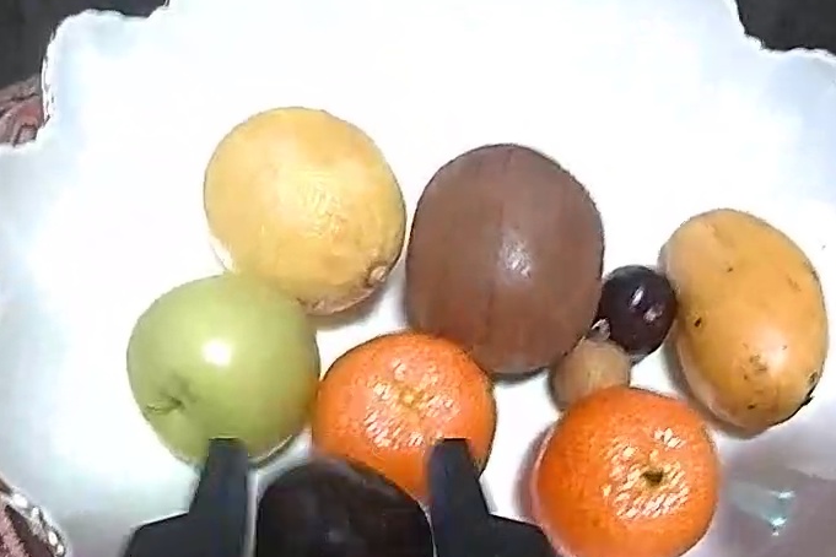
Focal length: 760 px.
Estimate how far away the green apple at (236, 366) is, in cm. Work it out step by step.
Physical size: about 4.6 cm
Edge pixels: (128, 370), (318, 363)
Size in the image = sqrt((318 - 128)^2 + (370 - 363)^2) = 190 px
Distance = focal length * physical size / size in the image = 760 * 4.6 / 190 = 18.4 cm
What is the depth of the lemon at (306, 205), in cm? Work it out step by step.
Physical size: about 5.7 cm
Edge pixels: (212, 153), (398, 255)
Size in the image = sqrt((398 - 212)^2 + (255 - 153)^2) = 212 px
Distance = focal length * physical size / size in the image = 760 * 5.7 / 212 = 20.4 cm
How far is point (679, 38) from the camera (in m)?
0.248
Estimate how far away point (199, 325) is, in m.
0.171
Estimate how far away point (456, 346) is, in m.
0.193
